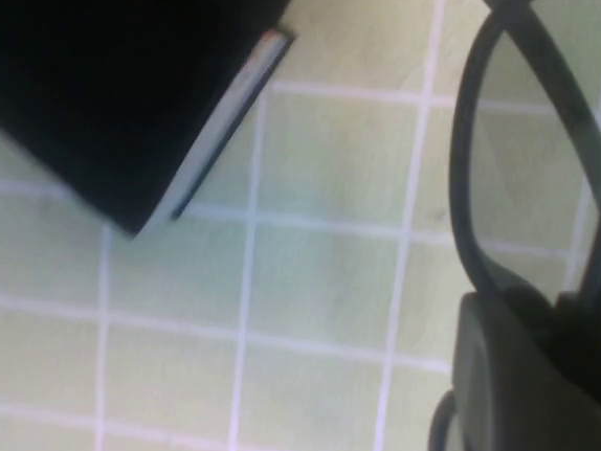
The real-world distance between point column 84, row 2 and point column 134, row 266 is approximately 9 cm.
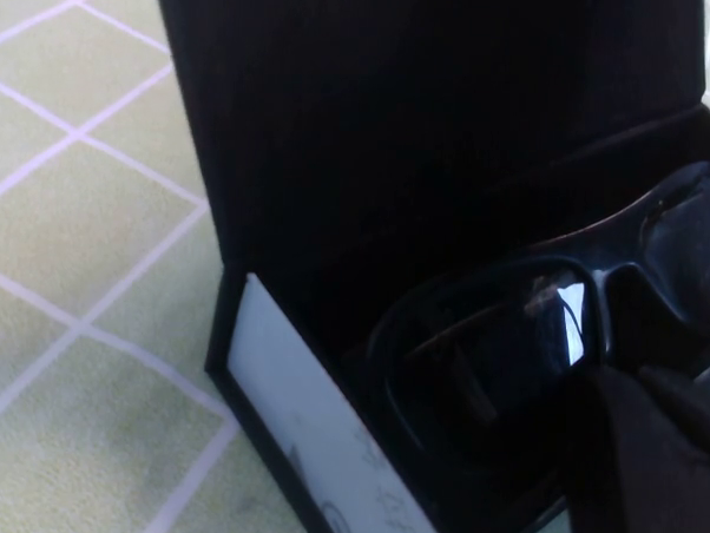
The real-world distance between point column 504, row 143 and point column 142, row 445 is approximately 10 cm.
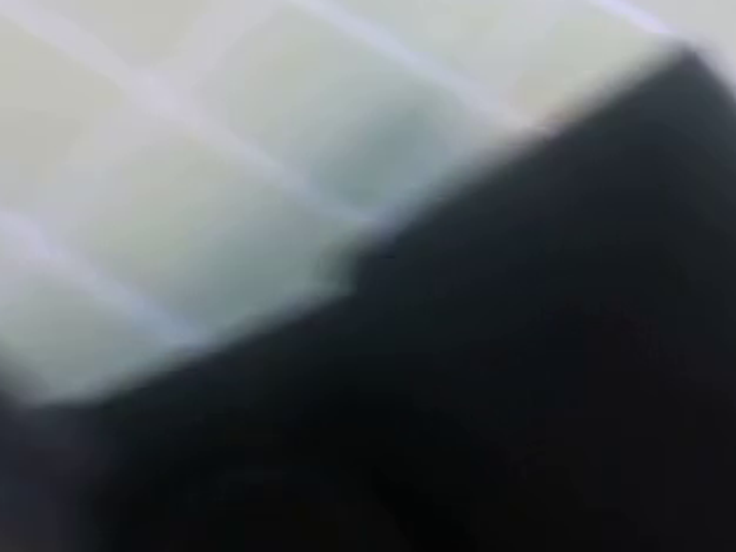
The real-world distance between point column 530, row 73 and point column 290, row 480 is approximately 11 cm.
